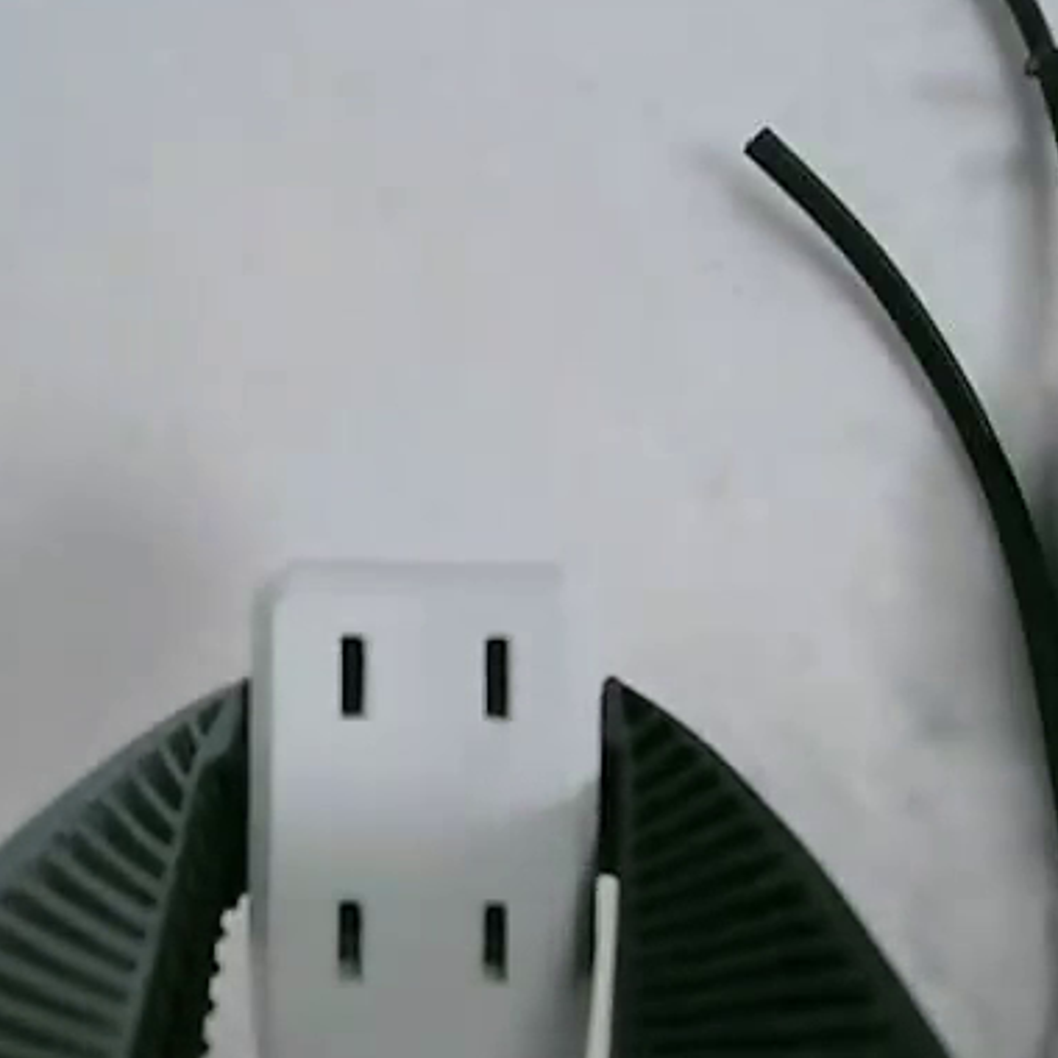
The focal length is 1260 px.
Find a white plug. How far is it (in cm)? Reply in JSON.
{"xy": [421, 719], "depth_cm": 10.6}
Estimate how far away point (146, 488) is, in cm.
18.1
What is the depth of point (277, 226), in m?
0.169
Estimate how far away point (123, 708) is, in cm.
18.7
